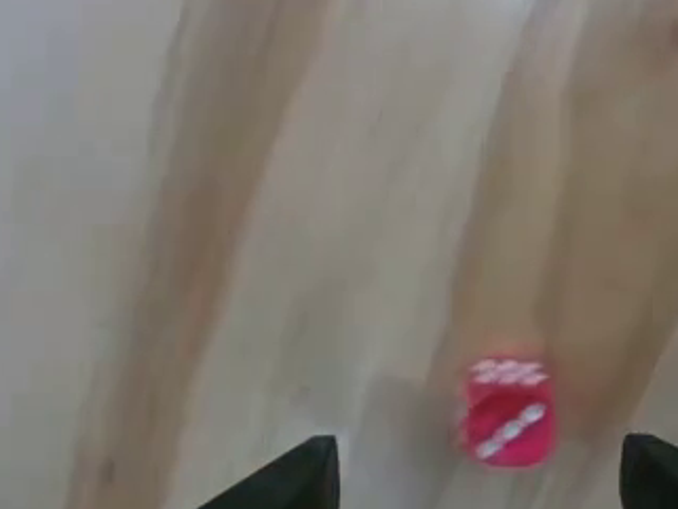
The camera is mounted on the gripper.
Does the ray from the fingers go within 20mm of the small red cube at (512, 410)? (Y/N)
Y

